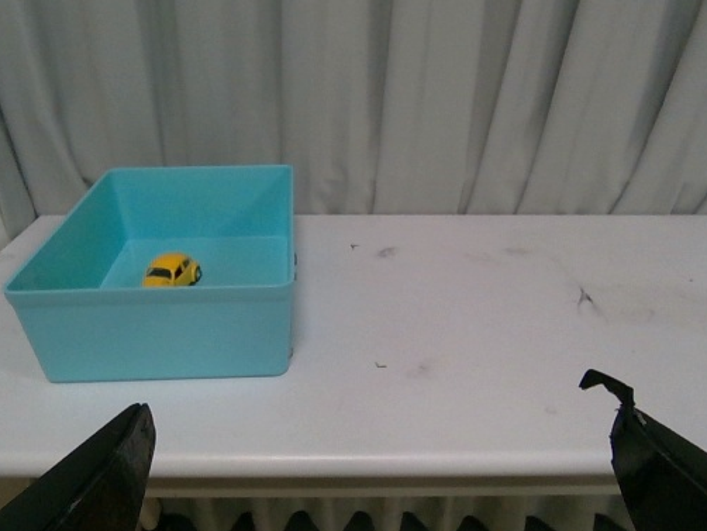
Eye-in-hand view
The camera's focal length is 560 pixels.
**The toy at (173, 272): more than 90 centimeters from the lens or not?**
nope

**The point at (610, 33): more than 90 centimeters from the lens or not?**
nope

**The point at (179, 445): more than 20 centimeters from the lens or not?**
yep

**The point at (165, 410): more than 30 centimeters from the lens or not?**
yep

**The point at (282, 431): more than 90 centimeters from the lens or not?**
nope

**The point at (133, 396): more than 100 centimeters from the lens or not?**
nope

